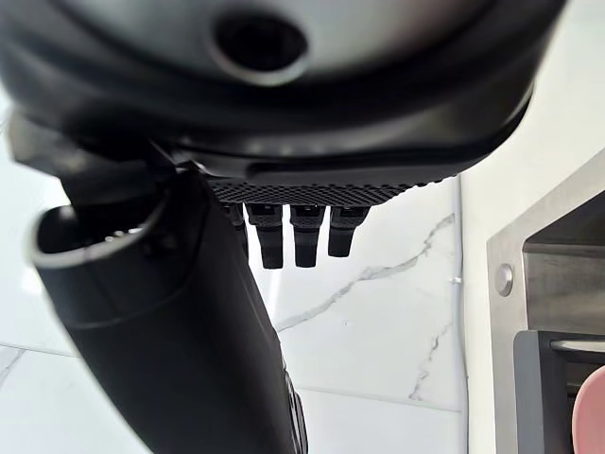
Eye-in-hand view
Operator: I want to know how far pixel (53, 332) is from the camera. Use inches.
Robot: About 16.7 inches
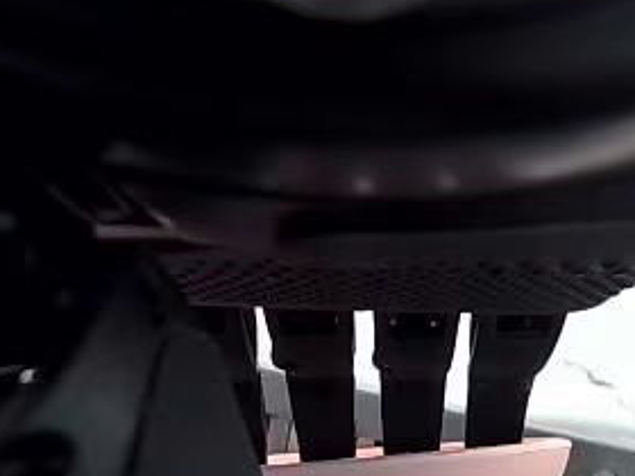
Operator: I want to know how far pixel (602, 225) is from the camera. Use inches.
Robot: About 2.6 inches
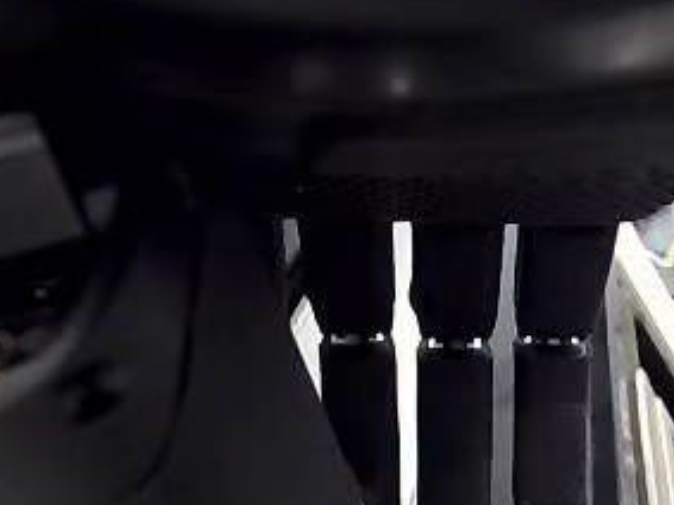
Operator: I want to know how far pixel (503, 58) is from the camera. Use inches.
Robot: About 2.2 inches
